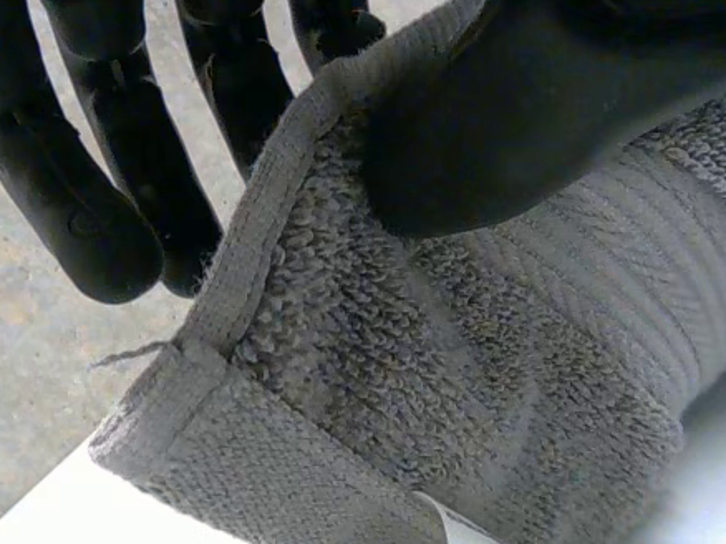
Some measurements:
Which one is more in the foreground, the surface at column 50, row 510 or the surface at column 85, row 438?
the surface at column 50, row 510
Which is nearer to the camera, would you say: the surface at column 186, row 141 or the surface at column 52, row 531?
the surface at column 52, row 531
What's the camera's distance to the surface at column 75, row 296? In cm, please.
63.2 cm
Give me the depth of the surface at column 50, row 518. In cm, please.
54.5 cm
How far from the camera would you say the surface at column 30, row 418 is? In cm, please.
62.3 cm
